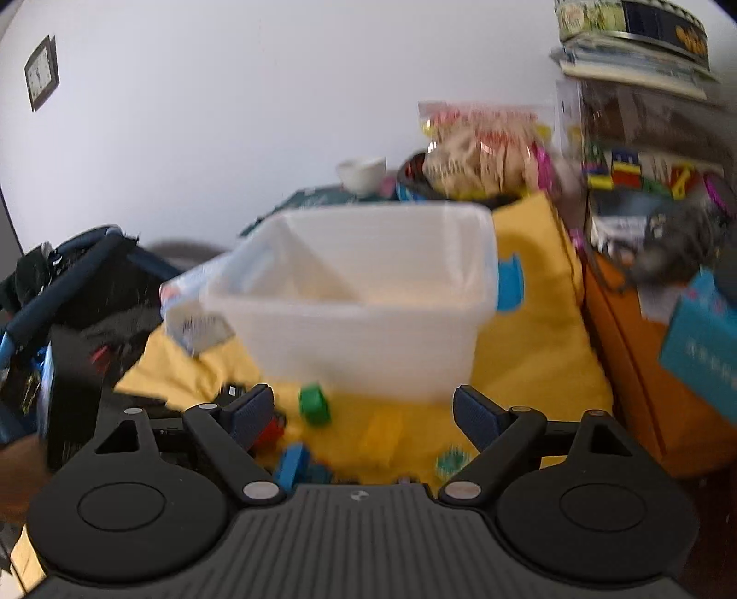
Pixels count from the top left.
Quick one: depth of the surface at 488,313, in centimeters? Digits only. 22.0
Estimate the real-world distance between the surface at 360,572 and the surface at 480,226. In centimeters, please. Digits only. 32.2
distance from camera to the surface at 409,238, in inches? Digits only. 14.4
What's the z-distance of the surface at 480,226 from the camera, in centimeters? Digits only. 31.6
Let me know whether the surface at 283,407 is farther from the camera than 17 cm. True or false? True
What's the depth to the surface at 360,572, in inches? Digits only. 1.5
